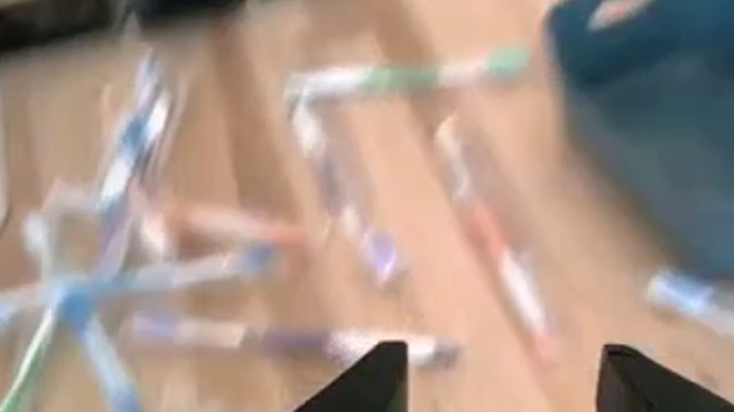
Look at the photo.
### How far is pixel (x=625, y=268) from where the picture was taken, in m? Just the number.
0.422

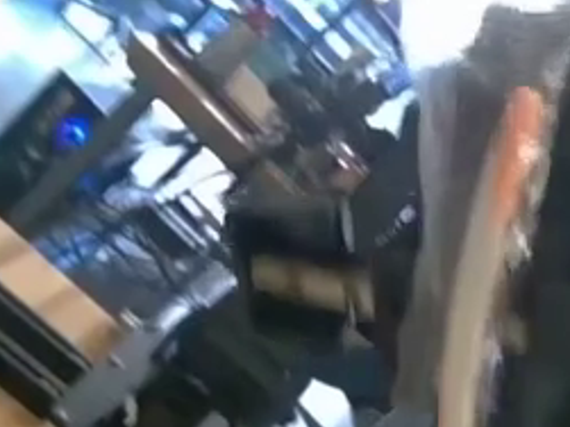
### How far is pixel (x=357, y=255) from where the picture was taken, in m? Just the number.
0.226

